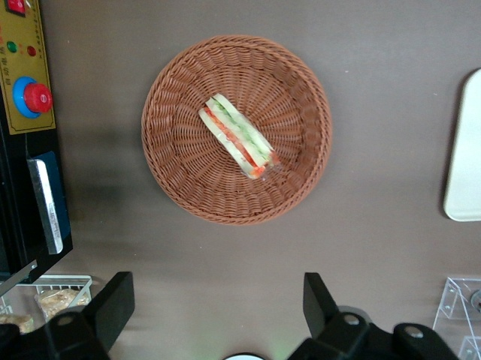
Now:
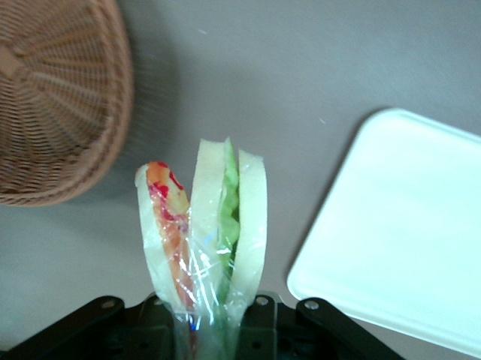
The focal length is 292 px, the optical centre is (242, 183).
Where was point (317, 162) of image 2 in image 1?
[439, 121]
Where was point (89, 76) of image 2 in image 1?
[288, 123]
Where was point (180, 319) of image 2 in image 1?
moved
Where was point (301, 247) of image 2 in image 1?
[446, 182]
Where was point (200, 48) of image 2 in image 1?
[347, 81]
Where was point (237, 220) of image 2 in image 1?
out of view
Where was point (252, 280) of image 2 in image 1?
moved
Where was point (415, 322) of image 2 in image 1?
out of view
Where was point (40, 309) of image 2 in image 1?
[264, 306]
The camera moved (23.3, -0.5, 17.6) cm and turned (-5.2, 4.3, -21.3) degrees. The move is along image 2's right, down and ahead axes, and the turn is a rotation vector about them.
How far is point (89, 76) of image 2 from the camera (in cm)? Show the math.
Same point in image 1: (288, 123)
Lens distortion: small
Without the rotation = (288, 123) rotated by (5.2, -4.3, 21.3) degrees = (291, 113)
Disparity in x = 291 − 89 = 202 px
Pixels from centre = 291 − 242 = 49 px
Depth = (focal length × move right − pixels from centre × move ahead) ÷ disparity = (292 × 23.3 − 49 × 17.6) ÷ 202 = (6803.6 − 862.4) ÷ 202 = 5941.2 ÷ 202 = 29.4 cm
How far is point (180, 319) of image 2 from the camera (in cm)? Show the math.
Same point in image 1: it moved, so can't triangulate
Depth ≈ 10.8 cm
